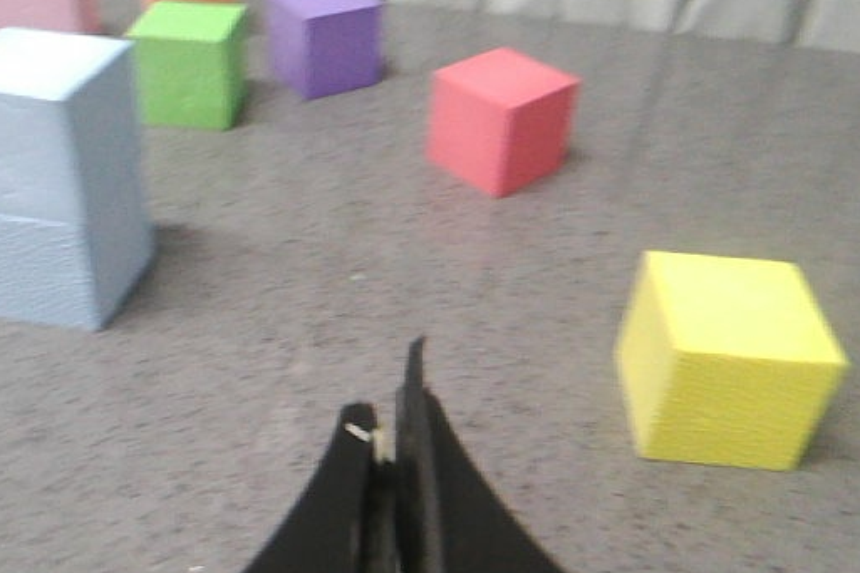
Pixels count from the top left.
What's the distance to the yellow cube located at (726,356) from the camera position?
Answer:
That's 29.7 centimeters.
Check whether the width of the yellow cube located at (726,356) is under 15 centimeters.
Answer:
Yes
